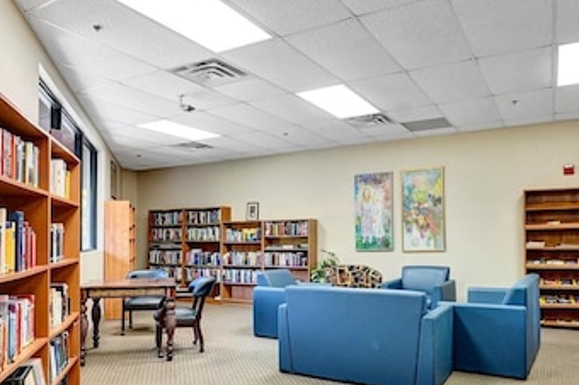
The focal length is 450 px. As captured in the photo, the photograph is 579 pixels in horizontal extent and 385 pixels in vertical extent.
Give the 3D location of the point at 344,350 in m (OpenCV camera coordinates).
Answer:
(0.45, 1.28, 3.54)

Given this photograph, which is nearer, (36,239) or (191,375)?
(36,239)

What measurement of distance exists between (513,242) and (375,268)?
6.80ft

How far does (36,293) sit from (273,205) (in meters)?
6.09

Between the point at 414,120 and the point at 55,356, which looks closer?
the point at 55,356

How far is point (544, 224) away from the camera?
619 centimetres

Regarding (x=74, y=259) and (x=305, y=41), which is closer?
(x=74, y=259)

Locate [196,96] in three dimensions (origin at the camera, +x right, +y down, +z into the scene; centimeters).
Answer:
(-100, -101, 507)

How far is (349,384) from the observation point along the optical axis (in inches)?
139

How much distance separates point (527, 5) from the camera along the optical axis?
3.23m

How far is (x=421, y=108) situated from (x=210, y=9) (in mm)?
3140

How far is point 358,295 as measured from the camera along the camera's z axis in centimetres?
347

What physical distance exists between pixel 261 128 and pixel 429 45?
309cm

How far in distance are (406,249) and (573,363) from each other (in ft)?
10.4

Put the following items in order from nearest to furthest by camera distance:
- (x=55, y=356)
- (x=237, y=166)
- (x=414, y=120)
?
(x=55, y=356), (x=414, y=120), (x=237, y=166)

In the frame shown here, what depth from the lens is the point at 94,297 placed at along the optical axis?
14.0 ft

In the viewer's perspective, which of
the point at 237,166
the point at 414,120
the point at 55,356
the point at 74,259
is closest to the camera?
the point at 55,356

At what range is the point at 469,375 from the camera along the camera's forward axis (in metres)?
3.74

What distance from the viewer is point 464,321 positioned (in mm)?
3831

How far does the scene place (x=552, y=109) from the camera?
569 cm

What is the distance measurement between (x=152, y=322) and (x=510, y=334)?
488 cm

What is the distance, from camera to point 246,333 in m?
5.62

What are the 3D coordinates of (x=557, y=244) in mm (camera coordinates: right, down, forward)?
(3646, 730, 6081)
